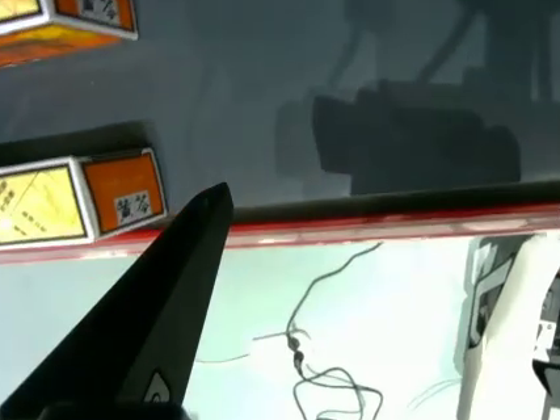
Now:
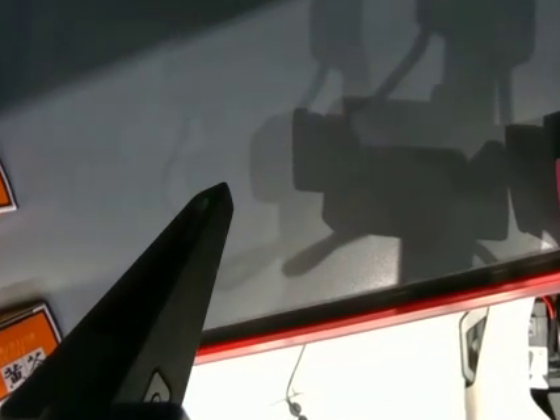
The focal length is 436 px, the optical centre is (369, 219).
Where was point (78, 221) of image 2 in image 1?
[205, 62]
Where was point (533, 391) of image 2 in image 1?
[534, 362]
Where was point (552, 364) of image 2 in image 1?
[557, 342]
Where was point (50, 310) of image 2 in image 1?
[155, 155]
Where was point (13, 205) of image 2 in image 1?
[135, 33]
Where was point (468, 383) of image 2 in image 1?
[472, 345]
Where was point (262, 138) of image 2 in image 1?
out of view
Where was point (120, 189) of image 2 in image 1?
[259, 33]
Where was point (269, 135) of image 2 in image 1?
out of view
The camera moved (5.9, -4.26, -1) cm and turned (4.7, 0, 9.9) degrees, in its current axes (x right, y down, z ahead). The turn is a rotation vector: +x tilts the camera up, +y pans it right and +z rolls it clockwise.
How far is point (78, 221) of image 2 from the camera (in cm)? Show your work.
Same point in image 1: (205, 62)
Lens distortion: small
Without the rotation = (205, 62) rotated by (-4.7, 0, -9.9) degrees = (188, 131)
Parallax in x = 188 - 78 = 110 px
Pixels from centre = 188 - 369 = -181 px
Depth = (focal length * move right - pixels from centre * move ahead) / parallax = (436 * 5.9 - (-181) * (-1)) / 110 = (2572.4 - 181) / 110 = 2391.4 / 110 = 21.7 cm
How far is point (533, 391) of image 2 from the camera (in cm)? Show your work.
Same point in image 1: (534, 362)
Lens distortion: small
Without the rotation = (534, 362) rotated by (-4.7, 0, -9.9) degrees = (565, 371)
Parallax in x = 565 - 533 = 32 px
Pixels from centre = 565 - 369 = 196 px
Depth = (focal length * move right - pixels from centre * move ahead) / parallax = (436 * 5.9 - 196 * (-1)) / 32 = (2572.4 - (-196)) / 32 = 2768.4 / 32 = 86.5 cm
